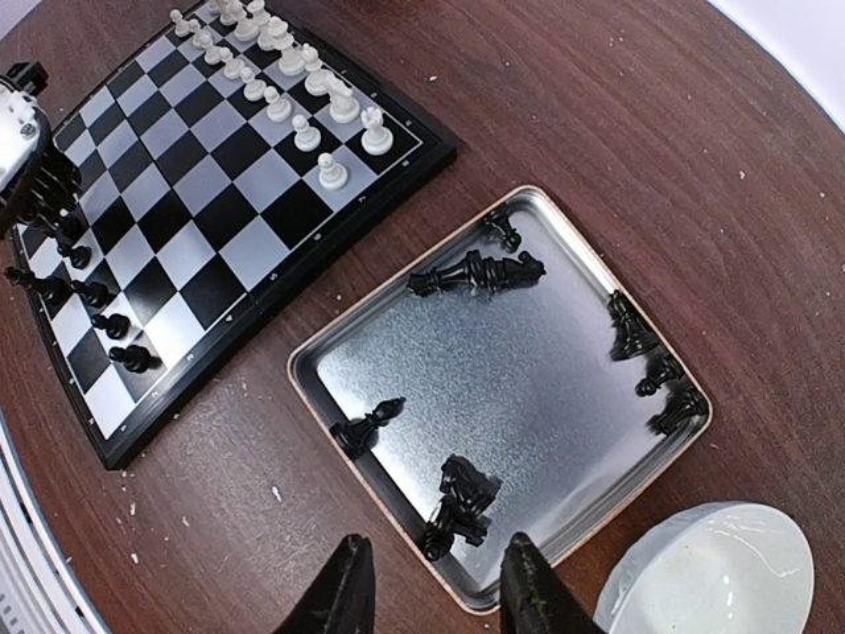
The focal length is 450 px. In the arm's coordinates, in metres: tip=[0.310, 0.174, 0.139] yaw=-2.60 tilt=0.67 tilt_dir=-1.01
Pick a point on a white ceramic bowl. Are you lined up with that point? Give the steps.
White ceramic bowl: at (726, 567)
Where the gripper would land if lowered straight down: (440, 488)
Gap right in the image ≈ 0.152 m
Gap up in the image ≈ -0.058 m
Image right, in the arm's axes = (cos(yaw), sin(yaw)) = (cos(-2.60), sin(-2.60)) = (-0.857, -0.516)
Image up, in the arm's axes = (-sin(yaw), cos(yaw)) = (0.516, -0.857)
Move = gap right × image right + gap up × image up = 0.152 × (-0.857, -0.516) + (-0.058) × (0.516, -0.857) = (-0.160, -0.029) m
Target = tip + move = (0.310, 0.174) + (-0.160, -0.029) = (0.150, 0.145) m
Distance to move = √((-0.160)² + (-0.029)²) = 0.163 m
Lined up (within 0.02 m)? 0.163 ≥ 0.02, so no
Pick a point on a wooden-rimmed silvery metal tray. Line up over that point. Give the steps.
Wooden-rimmed silvery metal tray: at (508, 382)
Where the gripper would land if lowered straight down: (440, 488)
Gap right in the image ≈ 0.036 m
Gap up in the image ≈ 0.053 m
Image right, in the arm's axes = (cos(yaw), sin(yaw)) = (cos(-2.60), sin(-2.60)) = (-0.857, -0.516)
Image up, in the arm's axes = (-sin(yaw), cos(yaw)) = (0.516, -0.857)
Move = gap right × image right + gap up × image up = 0.036 × (-0.857, -0.516) + 0.053 × (0.516, -0.857) = (-0.004, -0.064) m
Target = tip + move = (0.310, 0.174) + (-0.004, -0.064) = (0.306, 0.110) m
Distance to move = √((-0.004)² + (-0.064)²) = 0.064 m
Lined up before the move (within 0.02 m)? 0.064 ≥ 0.02, so no
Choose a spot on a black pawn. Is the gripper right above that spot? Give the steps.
Black pawn: at (115, 324)
Where the gripper would land if lowered straight down: (440, 488)
Gap right in the image ≈ -0.189 m
Gap up in the image ≈ 0.082 m
Image right, in the arm's axes = (cos(yaw), sin(yaw)) = (cos(-2.60), sin(-2.60)) = (-0.857, -0.516)
Image up, in the arm's axes = (-sin(yaw), cos(yaw)) = (0.516, -0.857)
Move = gap right × image right + gap up × image up = -0.189 × (-0.857, -0.516) + 0.082 × (0.516, -0.857) = (0.204, 0.027) m
Target = tip + move = (0.310, 0.174) + (0.204, 0.027) = (0.514, 0.201) m
Distance to move = √(0.204² + 0.027²) = 0.206 m
Lined up (within 0.02 m)? 0.206 ≥ 0.02, so no
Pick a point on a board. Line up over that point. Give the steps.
Board: at (209, 218)
Where the gripper would land if lowered straight down: (440, 488)
Gap right in the image ≈ -0.132 m
Gap up in the image ≈ 0.146 m
Image right, in the arm's axes = (cos(yaw), sin(yaw)) = (cos(-2.60), sin(-2.60)) = (-0.857, -0.516)
Image up, in the arm's axes = (-sin(yaw), cos(yaw)) = (0.516, -0.857)
Move = gap right × image right + gap up × image up = -0.132 × (-0.857, -0.516) + 0.146 × (0.516, -0.857) = (0.188, -0.057) m
Target = tip + move = (0.310, 0.174) + (0.188, -0.057) = (0.498, 0.117) m
Distance to move = √(0.188² + (-0.057)²) = 0.196 m
Lined up before the move (within 0.02 m)? 0.196 ≥ 0.02, so no
